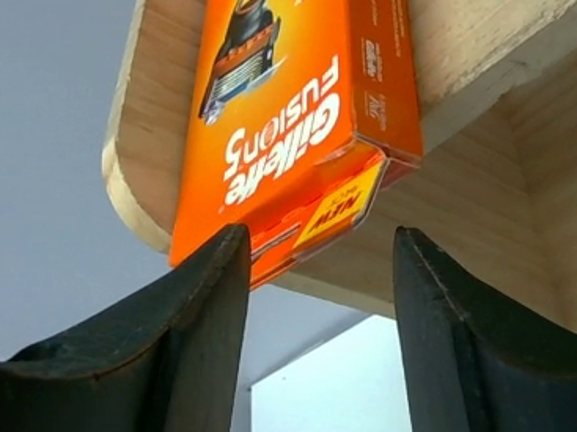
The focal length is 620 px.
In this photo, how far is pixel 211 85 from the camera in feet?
0.80

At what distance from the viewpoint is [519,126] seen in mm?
414

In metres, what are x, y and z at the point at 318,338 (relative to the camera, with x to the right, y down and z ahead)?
(0.043, 0.168, 0.881)

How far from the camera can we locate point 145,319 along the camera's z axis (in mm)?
90

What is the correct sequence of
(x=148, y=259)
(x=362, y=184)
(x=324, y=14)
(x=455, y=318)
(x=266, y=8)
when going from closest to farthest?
1. (x=455, y=318)
2. (x=362, y=184)
3. (x=324, y=14)
4. (x=266, y=8)
5. (x=148, y=259)

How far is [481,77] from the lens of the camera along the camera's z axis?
0.16m

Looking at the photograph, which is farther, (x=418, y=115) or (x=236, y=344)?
(x=418, y=115)

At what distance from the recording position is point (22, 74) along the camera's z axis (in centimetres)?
43.1

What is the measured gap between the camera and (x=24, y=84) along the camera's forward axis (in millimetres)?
438

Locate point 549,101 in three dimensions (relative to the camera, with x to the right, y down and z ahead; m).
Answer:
(0.175, -0.076, 0.399)

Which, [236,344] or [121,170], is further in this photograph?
[121,170]

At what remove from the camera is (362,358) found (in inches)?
31.92

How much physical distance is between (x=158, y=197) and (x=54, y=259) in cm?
46.1

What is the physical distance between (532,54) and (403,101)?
0.04 m

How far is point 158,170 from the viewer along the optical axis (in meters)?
0.24

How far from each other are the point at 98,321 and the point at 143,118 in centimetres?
16.8

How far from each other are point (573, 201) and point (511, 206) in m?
0.04

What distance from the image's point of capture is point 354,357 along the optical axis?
0.83 m

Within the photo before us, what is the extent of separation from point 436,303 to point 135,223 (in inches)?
6.32

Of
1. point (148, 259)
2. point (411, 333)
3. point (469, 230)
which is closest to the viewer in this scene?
point (411, 333)

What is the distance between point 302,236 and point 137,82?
0.13 metres

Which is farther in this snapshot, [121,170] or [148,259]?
[148,259]

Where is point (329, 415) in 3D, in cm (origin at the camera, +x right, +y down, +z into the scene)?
(5.5, 26.0, 83.8)
